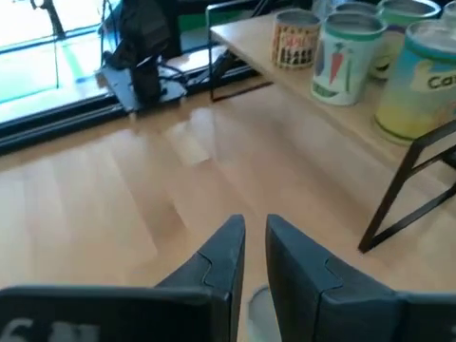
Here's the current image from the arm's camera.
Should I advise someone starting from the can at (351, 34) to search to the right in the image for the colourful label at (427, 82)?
yes
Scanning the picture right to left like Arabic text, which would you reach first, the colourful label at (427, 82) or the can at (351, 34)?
the colourful label
